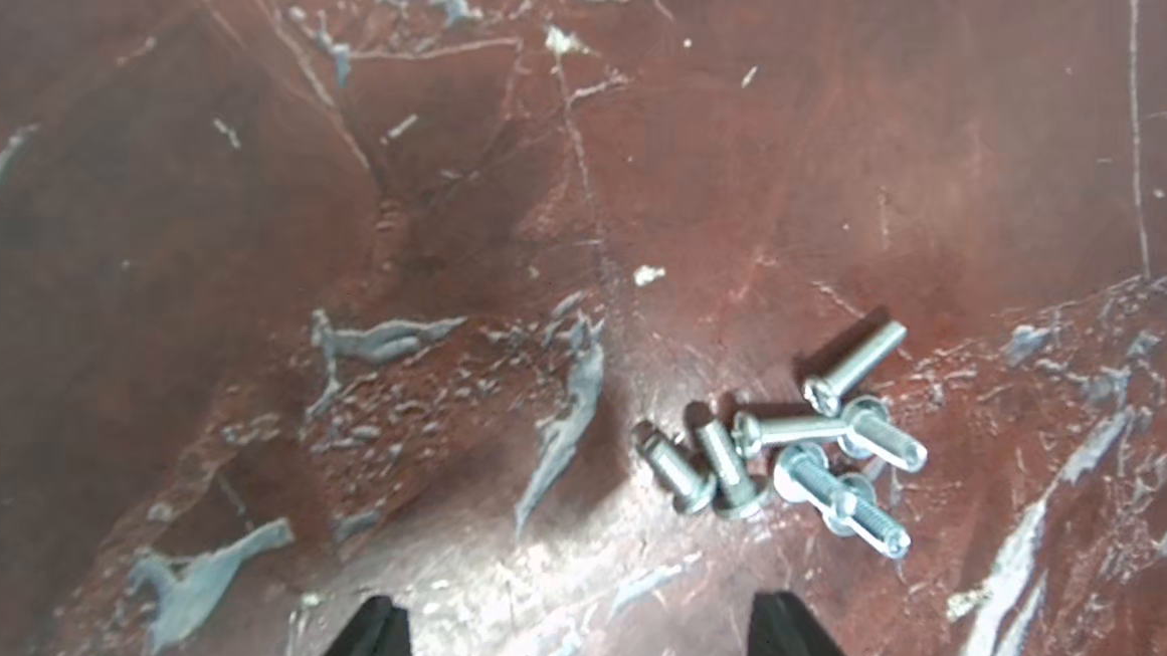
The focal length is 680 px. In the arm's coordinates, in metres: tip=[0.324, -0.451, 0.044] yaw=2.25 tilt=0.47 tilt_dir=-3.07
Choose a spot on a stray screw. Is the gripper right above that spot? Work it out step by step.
Stray screw: pixel (744, 494)
Where the gripper would land: (539, 532)
Error right in the picture ≈ 0.036 m
Error up in the picture ≈ 0.005 m
Picture right, in the arm's axes = (cos(yaw), sin(yaw)) = (cos(2.25), sin(2.25)) = (-0.628, 0.778)
Picture up, in the arm's axes = (-sin(yaw), cos(yaw)) = (-0.778, -0.628)
Move = error right * picture right + error up * picture up = 0.036 * (-0.628, 0.778) + 0.005 * (-0.778, -0.628) = (-0.026, 0.025) m
Target = tip + move = (0.324, -0.451) + (-0.026, 0.025) = (0.298, -0.426) m
Distance to move = sqrt((-0.026)^2 + 0.025^2) = 0.036 m
Lined up (within 0.02 m)? 0.036 >= 0.02, so no
